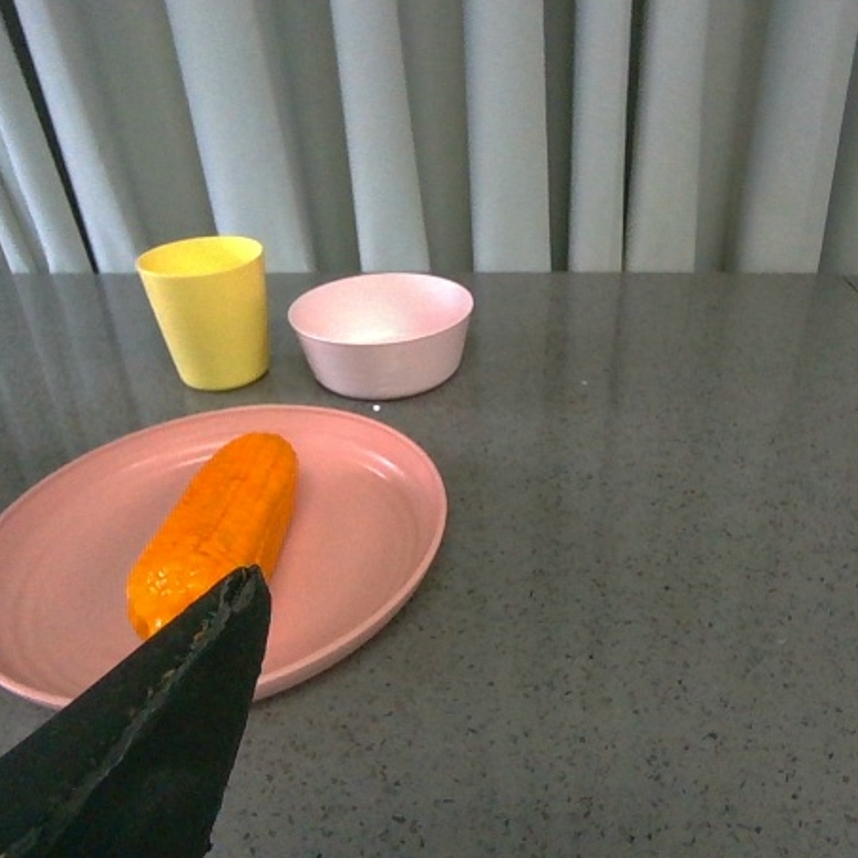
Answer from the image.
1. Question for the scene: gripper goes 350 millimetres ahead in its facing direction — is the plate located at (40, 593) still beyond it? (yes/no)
no
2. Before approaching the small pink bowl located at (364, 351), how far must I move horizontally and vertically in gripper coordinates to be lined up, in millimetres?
84 millimetres left / 126 millimetres down
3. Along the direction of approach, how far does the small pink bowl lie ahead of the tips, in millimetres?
335 millimetres
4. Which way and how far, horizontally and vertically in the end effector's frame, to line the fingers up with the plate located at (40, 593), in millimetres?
202 millimetres left / 159 millimetres down
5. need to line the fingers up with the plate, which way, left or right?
left
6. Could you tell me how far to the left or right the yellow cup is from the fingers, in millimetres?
179 millimetres left
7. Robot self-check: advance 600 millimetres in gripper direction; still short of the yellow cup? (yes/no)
no
